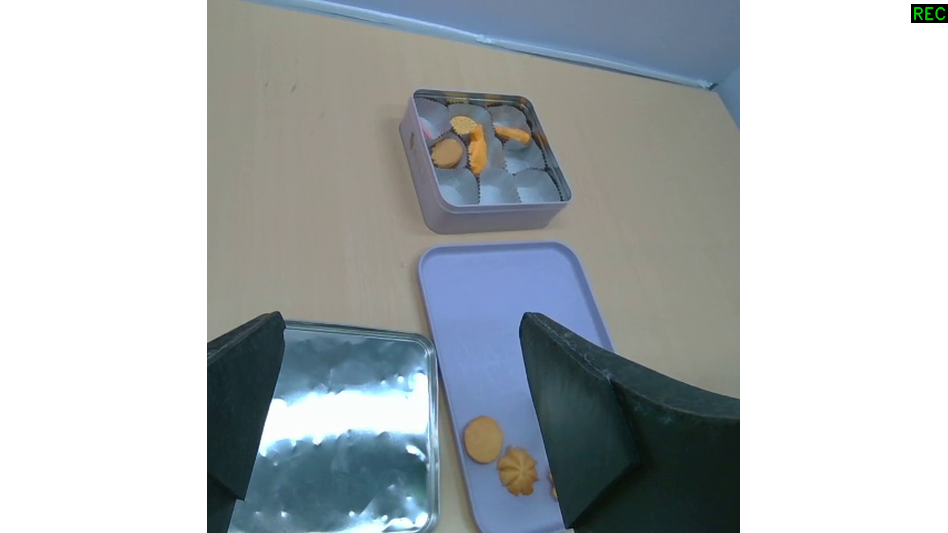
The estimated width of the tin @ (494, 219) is 19.4 cm.
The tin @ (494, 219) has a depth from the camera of 51.7 cm.
